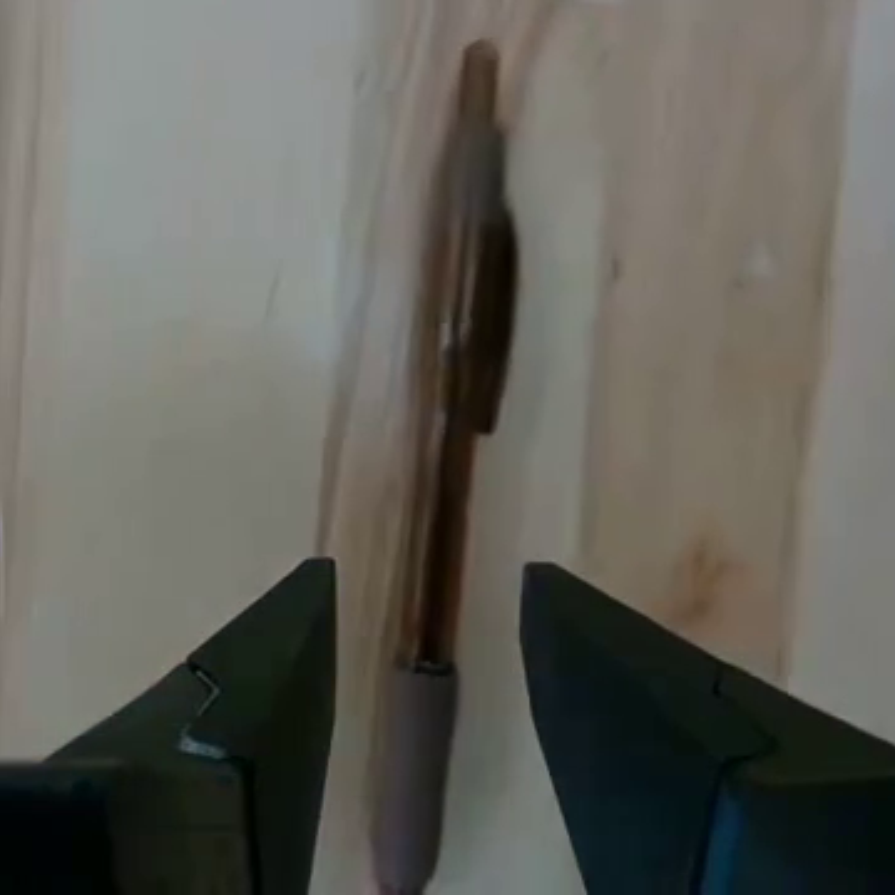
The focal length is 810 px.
> I need the offset from my fingertips to the brown pen at column 468, row 262 along my own left/right, up/down and forward/back axes. Roughly is fine.
Right by 8 mm, up by 40 mm, forward by 37 mm.
